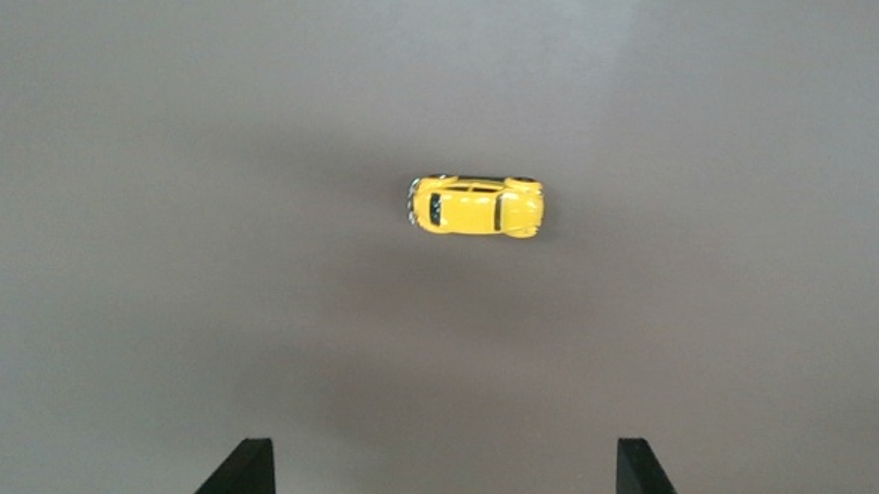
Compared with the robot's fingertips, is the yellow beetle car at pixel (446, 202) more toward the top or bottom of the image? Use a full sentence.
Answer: The yellow beetle car at pixel (446, 202) is closer to the top edge than the robot's fingertips.
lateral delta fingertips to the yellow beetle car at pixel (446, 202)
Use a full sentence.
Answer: Laterally, the yellow beetle car at pixel (446, 202) lies away from the gripper tips by 1.9 centimeters left.
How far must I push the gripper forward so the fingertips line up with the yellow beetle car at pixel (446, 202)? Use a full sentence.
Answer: The yellow beetle car at pixel (446, 202) lies ahead of the gripper tips, along the gripper axis, by 29.2 centimeters.
